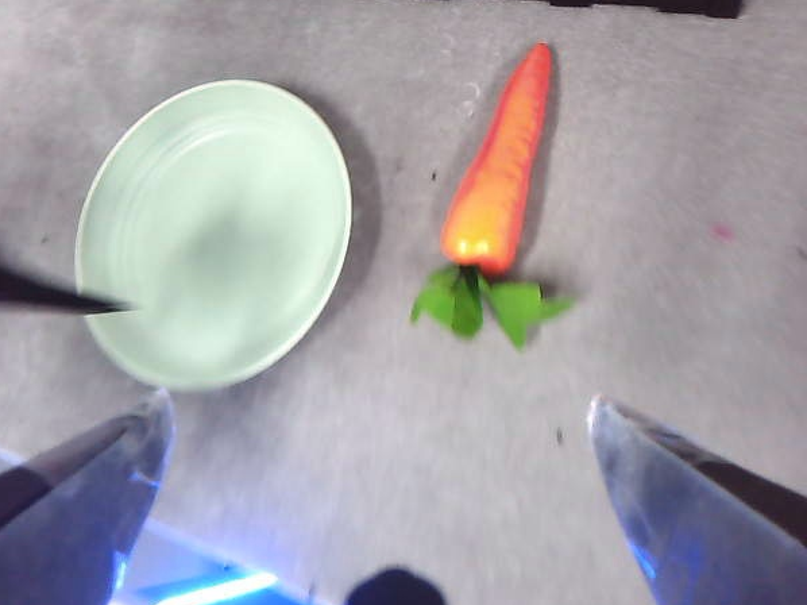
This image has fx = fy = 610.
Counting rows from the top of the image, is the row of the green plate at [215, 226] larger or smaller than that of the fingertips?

Smaller

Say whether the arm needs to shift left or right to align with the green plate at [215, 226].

Left

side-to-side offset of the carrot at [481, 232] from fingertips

50 mm to the right

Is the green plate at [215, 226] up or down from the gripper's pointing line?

Down

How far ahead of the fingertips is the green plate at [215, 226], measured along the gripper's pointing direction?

287 mm

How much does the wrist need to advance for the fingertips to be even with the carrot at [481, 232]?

194 mm

